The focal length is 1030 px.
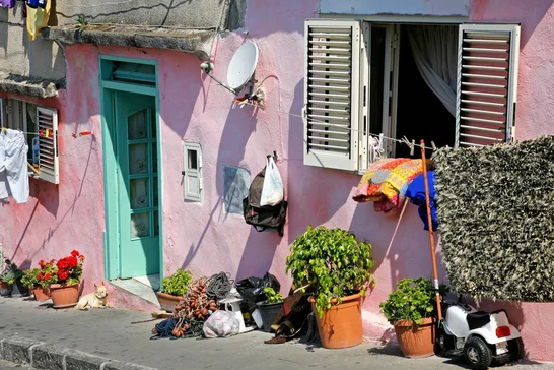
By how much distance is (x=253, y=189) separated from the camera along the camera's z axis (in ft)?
33.3

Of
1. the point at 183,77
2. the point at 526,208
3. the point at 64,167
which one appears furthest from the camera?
the point at 64,167

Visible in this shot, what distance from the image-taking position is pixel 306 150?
9723mm

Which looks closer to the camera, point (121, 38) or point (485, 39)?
point (485, 39)

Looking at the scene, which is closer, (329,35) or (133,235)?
(329,35)

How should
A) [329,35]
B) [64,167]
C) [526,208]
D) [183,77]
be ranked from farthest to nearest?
[64,167] > [183,77] > [329,35] > [526,208]

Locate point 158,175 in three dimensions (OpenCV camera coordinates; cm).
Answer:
(-138, -11, 1207)

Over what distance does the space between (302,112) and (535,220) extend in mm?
2874

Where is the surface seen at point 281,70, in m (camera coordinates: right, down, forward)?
(0.04, -1.12, 10.10)

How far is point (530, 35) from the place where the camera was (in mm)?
7808

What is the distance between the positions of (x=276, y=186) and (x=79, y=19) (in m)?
4.14

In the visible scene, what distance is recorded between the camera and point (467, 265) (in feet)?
25.9

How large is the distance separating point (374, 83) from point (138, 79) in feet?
12.7

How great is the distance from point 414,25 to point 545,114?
5.76ft

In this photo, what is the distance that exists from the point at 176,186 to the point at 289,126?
2189mm

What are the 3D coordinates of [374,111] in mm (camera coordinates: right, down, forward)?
(893, -671, 9420)

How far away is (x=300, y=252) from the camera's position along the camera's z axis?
9.16m

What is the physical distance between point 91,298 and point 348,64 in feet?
18.0

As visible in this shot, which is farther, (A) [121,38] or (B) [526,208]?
(A) [121,38]

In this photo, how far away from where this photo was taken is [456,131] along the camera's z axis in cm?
831

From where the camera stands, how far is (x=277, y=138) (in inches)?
403

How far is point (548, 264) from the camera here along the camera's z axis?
24.7 ft

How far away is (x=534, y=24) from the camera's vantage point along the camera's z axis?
7.76 meters
